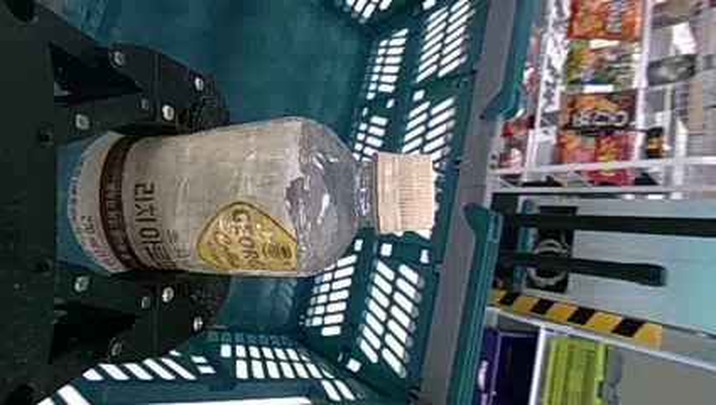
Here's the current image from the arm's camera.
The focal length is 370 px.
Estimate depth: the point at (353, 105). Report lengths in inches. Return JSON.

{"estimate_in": 19.8}

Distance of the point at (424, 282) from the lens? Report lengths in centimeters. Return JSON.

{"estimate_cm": 32.1}

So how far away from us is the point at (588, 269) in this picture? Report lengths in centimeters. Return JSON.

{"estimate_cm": 134.8}

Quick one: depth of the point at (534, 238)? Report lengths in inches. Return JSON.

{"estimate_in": 81.2}

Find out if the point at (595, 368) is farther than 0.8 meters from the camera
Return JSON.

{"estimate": true}

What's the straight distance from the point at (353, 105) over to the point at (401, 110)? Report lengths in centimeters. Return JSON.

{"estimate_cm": 10.8}

